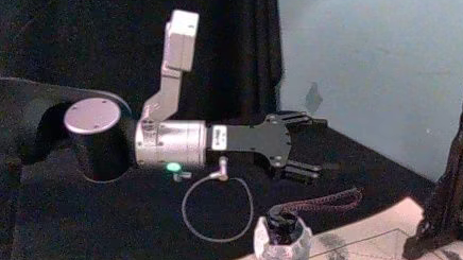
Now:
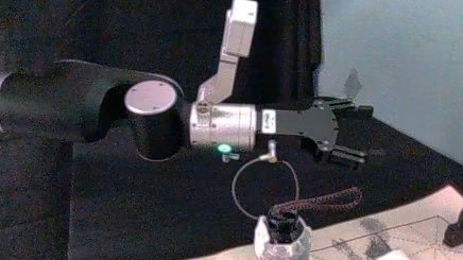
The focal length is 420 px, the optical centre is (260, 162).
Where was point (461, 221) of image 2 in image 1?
[419, 233]
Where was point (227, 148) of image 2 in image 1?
[177, 166]
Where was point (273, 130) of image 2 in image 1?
[224, 146]
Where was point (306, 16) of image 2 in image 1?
[265, 30]
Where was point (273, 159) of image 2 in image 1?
[224, 177]
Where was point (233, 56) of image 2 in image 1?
[174, 71]
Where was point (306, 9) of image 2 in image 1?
[265, 23]
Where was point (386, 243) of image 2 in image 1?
out of view
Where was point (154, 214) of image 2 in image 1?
[103, 239]
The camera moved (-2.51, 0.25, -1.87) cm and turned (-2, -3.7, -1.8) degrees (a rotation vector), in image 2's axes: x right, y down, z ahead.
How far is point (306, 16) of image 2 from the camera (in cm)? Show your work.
In image 1: (265, 30)
Lens distortion: small
With the camera's turn undone = (265, 30) rotated by (2, 3.7, 1.8) degrees = (297, 14)
Disparity in x = 297 - 306 = -9 px, too small to triangulate
Depth by eye ≈ 101.8 cm
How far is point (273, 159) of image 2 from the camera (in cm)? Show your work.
In image 1: (224, 177)
Lens distortion: small
With the camera's turn undone = (224, 177) rotated by (2, 3.7, 1.8) degrees = (251, 162)
Disparity in x = 251 - 273 = -22 px
Pixels from centre = 251 - 260 = -9 px
Depth = (focal length * move right - pixels from centre * move ahead) / disparity = (420 * (-2.51) - (-9) * (-1.87)) / (-22) = (-1054.2 - 16.83) / (-22) = -1071.03 / (-22) = 48.7 cm
